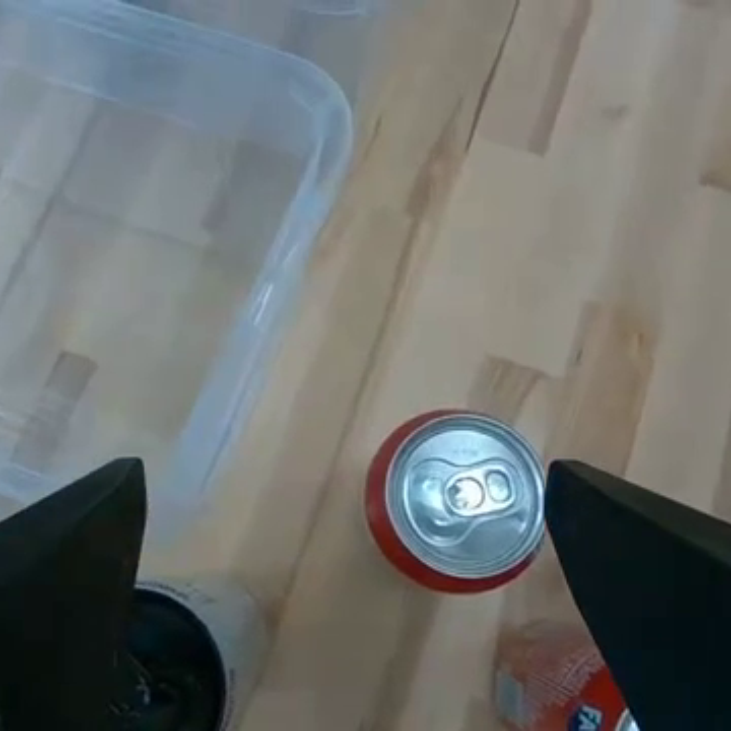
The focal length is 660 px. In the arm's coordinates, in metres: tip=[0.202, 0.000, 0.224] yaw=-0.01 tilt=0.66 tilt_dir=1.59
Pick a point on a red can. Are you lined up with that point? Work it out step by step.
Red can: pixel (459, 498)
Where the gripper would land if lowered vertically: (323, 550)
Gap right in the picture ≈ 0.044 m
Gap up in the picture ≈ 0.011 m
Picture right, in the arm's axes = (cos(yaw), sin(yaw)) = (cos(-0.01), sin(-0.01)) = (1.000, -0.010)
Picture up, in the arm's axes = (-sin(yaw), cos(yaw)) = (0.010, 1.000)
Move = gap right × picture right + gap up × picture up = 0.044 × (1.000, -0.010) + 0.011 × (0.010, 1.000) = (0.044, 0.011) m
Goal = tip + move = (0.202, 0.000) + (0.044, 0.011) = (0.246, 0.011) m
Length of the move = √(0.044² + 0.011²) = 0.045 m
Lined up (within 0.02 m)? 0.045 ≥ 0.02, so no
